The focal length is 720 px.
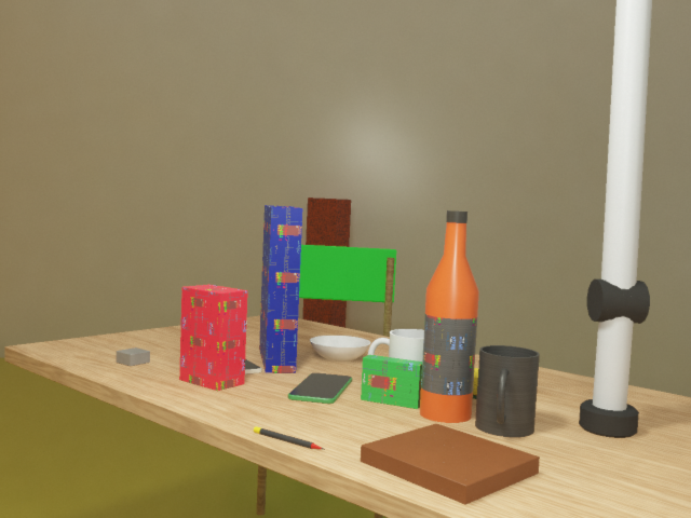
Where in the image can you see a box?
(450, 462)

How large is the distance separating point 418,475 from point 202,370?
482mm

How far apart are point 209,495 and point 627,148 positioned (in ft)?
6.378

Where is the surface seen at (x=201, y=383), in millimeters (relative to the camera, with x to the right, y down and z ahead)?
(-232, 200, 1164)

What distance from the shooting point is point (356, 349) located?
4.484ft

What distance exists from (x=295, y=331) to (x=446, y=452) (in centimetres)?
48.5

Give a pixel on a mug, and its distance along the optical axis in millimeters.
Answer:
(506, 391), 975 millimeters

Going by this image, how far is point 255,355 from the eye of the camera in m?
1.407

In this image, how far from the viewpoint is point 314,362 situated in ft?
4.512

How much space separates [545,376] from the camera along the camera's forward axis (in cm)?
134.7

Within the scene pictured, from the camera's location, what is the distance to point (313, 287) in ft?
8.703

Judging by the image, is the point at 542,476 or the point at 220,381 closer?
the point at 542,476

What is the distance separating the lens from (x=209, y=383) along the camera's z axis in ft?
3.777

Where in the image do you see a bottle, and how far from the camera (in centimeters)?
(450,331), 102.1 centimeters

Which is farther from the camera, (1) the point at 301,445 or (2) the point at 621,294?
(2) the point at 621,294

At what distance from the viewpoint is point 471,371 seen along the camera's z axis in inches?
40.94

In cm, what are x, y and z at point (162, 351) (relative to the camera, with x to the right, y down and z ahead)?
(-35.6, 17.9, 140.8)

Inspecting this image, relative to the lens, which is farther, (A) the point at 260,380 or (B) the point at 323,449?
(A) the point at 260,380

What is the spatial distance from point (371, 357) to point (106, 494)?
1.679 m

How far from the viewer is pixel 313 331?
5.528ft
